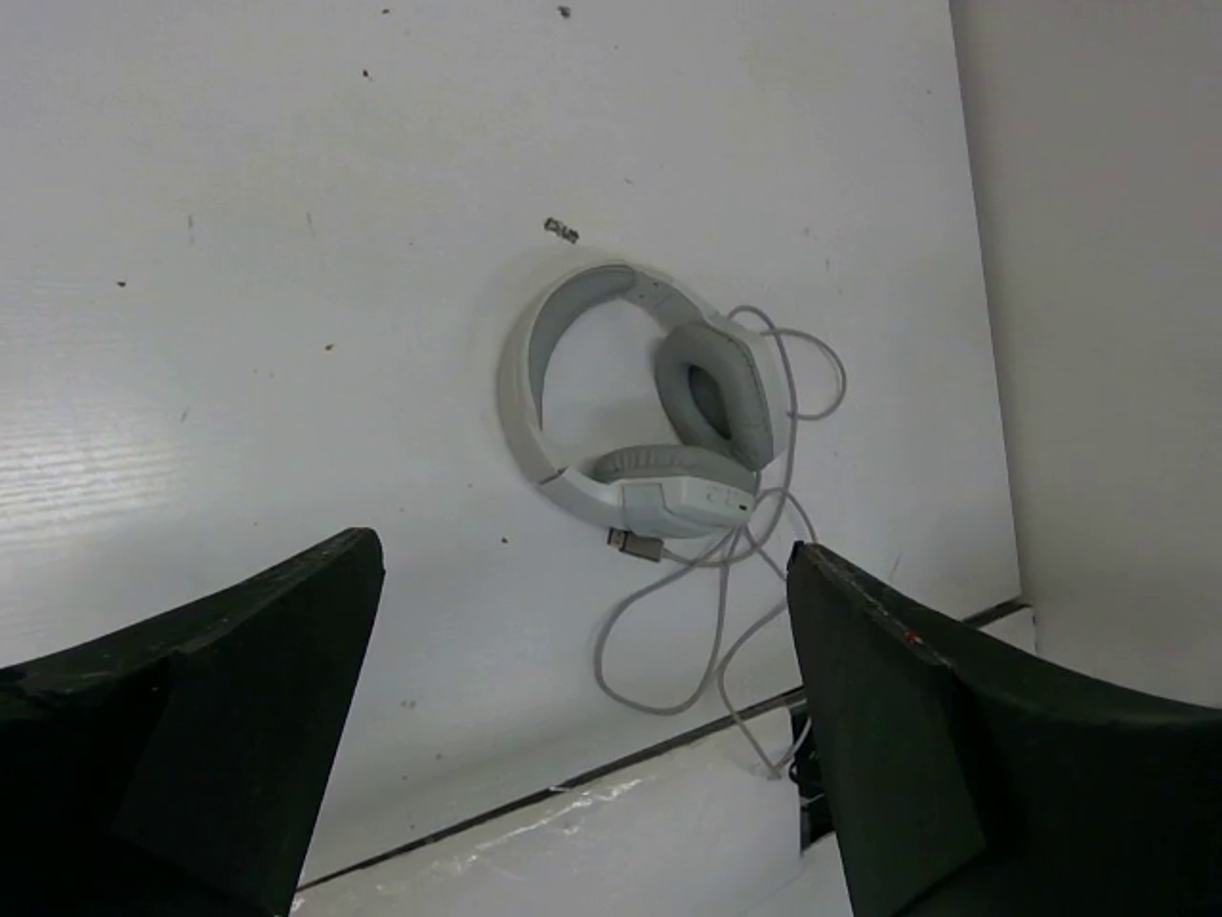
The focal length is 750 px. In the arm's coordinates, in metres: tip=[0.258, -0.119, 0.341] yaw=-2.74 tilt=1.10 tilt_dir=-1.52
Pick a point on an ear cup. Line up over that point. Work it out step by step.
Ear cup: at (707, 373)
Where the gripper would land: (275, 547)
Offset right in the picture ~ 0.270 m
Offset up in the picture ~ 0.125 m
Picture right, in the arm's axes = (cos(yaw), sin(yaw)) = (cos(-2.74), sin(-2.74)) = (-0.920, -0.391)
Picture up, in the arm's axes = (-sin(yaw), cos(yaw)) = (0.391, -0.920)
Move = offset right * picture right + offset up * picture up = 0.270 * (-0.920, -0.391) + 0.125 * (0.391, -0.920) = (-0.200, -0.221) m
New position = tip + move = (0.258, -0.119) + (-0.200, -0.221) = (0.058, -0.340) m
Distance to move = sqrt((-0.200)**2 + (-0.221)**2) = 0.298 m
Lined up before moving (within 0.02 m)? 0.298 >= 0.02, so no
